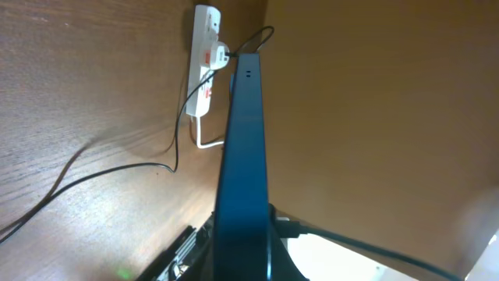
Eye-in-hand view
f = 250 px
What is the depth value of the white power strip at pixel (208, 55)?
approximately 0.450 m

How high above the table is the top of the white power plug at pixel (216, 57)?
approximately 0.060 m

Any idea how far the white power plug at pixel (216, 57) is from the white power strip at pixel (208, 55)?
approximately 0.014 m

